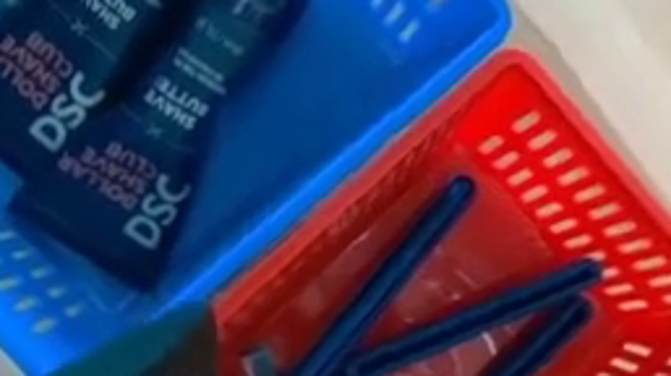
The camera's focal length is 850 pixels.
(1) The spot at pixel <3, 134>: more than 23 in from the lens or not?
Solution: nope
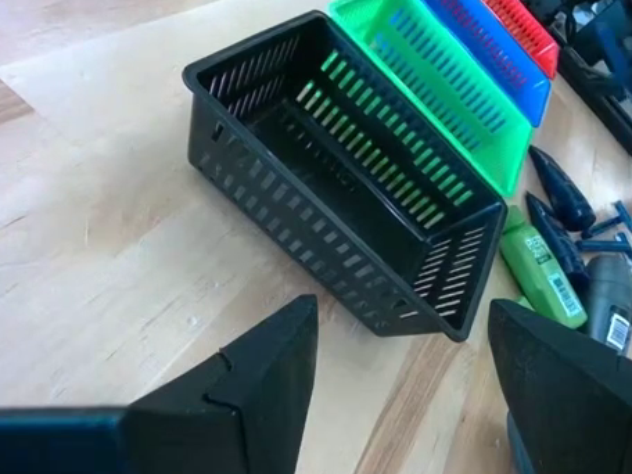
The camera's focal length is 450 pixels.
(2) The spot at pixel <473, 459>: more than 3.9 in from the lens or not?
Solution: yep
